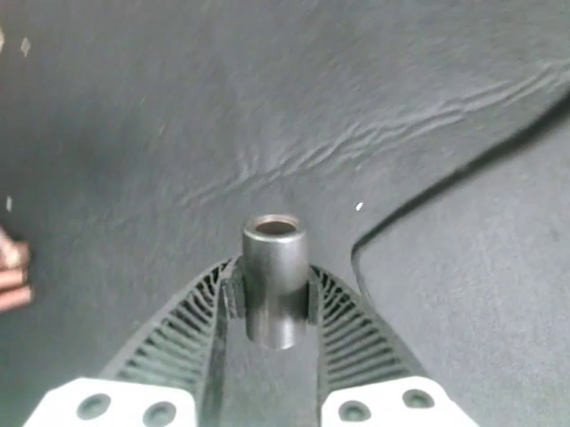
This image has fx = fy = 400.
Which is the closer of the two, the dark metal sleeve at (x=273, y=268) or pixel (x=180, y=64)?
dark metal sleeve at (x=273, y=268)
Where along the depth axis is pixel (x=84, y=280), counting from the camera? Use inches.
11.2
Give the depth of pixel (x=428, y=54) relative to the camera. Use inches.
11.0
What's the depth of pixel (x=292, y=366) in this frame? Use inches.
11.4
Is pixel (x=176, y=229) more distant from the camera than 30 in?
Nope
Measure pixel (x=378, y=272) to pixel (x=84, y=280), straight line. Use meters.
0.207
